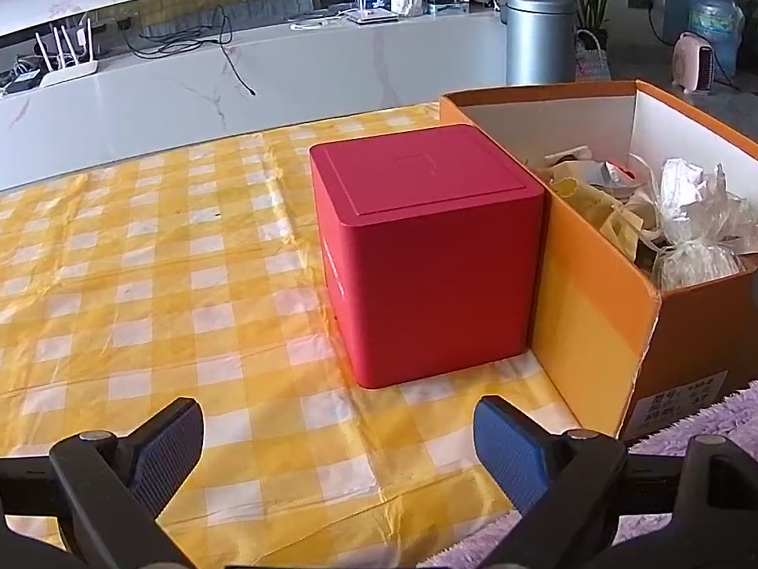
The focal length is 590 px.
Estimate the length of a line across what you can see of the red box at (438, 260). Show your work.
Physical size ≈ 15.5 cm
Opposite edges: (420, 130), (453, 369)
Apparent size = sqrt((453 - 420)^2 + (369 - 130)^2) = 241 px
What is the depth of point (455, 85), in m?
1.944
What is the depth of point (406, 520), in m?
0.272
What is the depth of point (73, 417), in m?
0.343
